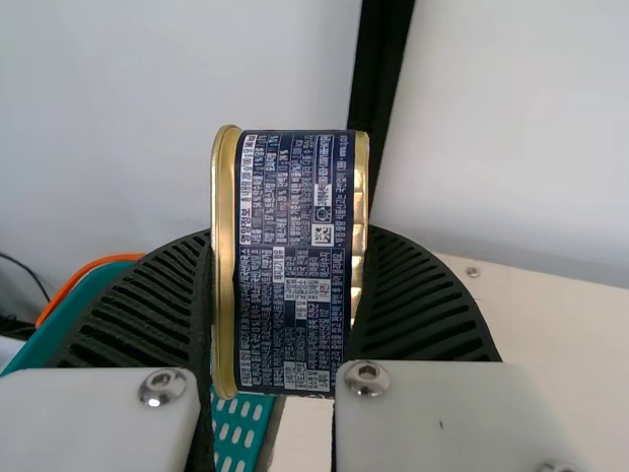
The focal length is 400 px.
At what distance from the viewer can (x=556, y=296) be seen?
43.8 centimetres

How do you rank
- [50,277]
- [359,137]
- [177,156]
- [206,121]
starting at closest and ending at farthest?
[359,137] < [206,121] < [177,156] < [50,277]

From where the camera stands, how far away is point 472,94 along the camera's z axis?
364mm

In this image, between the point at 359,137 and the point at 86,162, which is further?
the point at 86,162

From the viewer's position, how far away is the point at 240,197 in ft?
0.380

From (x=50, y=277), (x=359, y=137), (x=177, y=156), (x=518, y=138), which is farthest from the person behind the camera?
(x=50, y=277)

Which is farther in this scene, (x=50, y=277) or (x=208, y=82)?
(x=50, y=277)

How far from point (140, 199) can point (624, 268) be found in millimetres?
647

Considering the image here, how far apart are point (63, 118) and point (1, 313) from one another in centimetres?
83.3

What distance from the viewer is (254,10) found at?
1.150 feet

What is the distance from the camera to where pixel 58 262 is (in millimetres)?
783

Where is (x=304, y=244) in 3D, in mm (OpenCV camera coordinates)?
(-3, 2, 114)

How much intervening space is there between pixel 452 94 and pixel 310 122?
0.475 ft

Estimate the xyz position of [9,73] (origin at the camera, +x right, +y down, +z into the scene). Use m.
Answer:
(-0.362, -0.193, 0.464)

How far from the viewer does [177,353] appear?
0.082m

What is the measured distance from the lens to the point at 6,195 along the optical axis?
654mm

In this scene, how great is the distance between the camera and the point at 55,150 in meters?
0.546

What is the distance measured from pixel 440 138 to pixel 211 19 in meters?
0.251

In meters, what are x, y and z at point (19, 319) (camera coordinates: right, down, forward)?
(-0.784, 0.221, 1.052)

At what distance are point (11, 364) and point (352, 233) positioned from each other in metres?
0.428

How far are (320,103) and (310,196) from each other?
31.5cm

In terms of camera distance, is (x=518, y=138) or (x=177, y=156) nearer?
(x=518, y=138)

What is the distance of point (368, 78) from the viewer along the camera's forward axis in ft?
1.081
